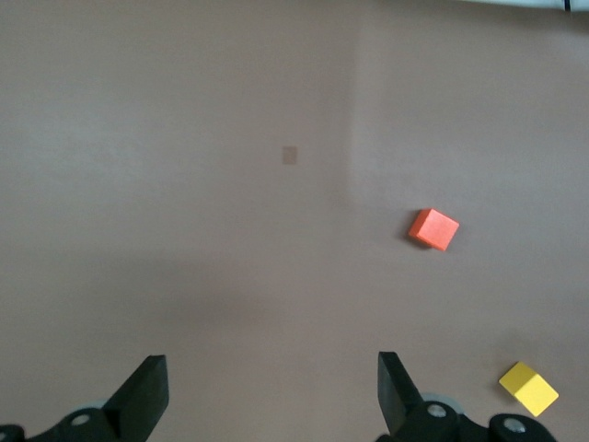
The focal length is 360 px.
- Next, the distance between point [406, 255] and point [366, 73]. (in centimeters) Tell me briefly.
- Around 30.4 cm.
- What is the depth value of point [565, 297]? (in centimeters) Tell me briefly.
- It's about 58.2 cm away.
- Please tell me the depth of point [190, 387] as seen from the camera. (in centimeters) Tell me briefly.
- It's roughly 60.2 cm from the lens.
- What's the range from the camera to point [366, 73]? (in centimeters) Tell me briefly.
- It's 57.7 cm away.
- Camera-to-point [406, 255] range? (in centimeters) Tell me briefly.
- Somewhere near 58.6 cm.
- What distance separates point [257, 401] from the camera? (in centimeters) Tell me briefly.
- Somewhere near 60.0 cm.
